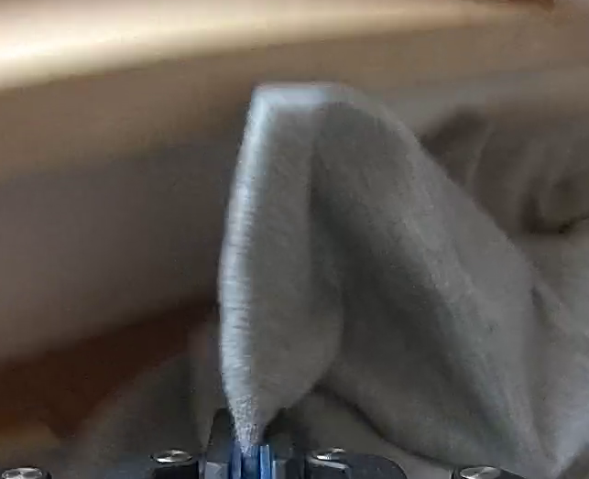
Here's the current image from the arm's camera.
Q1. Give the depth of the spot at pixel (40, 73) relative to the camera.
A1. 0.158 meters

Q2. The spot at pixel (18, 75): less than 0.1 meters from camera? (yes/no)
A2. No

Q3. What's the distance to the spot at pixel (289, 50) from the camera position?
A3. 0.208 meters

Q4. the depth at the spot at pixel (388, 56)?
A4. 0.240 meters

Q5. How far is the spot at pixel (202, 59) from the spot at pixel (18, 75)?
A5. 0.055 meters

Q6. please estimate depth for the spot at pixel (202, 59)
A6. 0.189 meters

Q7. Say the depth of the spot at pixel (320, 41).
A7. 0.215 meters

